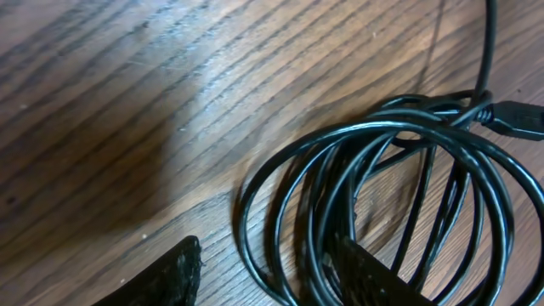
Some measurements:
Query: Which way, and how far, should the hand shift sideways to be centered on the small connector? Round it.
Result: Best guess: 0.11m to the right.
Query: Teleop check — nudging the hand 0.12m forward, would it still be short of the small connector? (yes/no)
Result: no
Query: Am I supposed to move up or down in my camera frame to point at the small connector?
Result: Up.
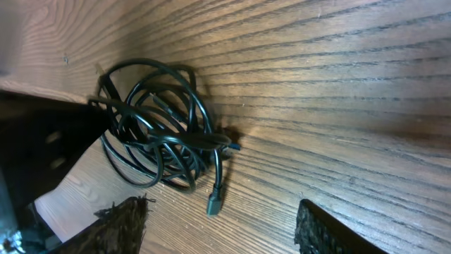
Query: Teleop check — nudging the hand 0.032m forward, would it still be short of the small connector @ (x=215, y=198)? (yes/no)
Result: yes
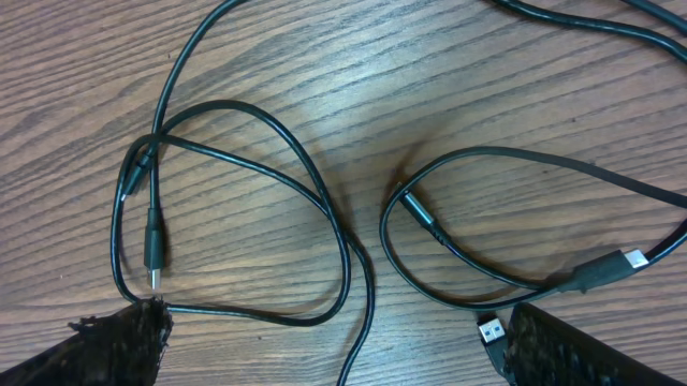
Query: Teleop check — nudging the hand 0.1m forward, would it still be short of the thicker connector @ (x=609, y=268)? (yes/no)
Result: no
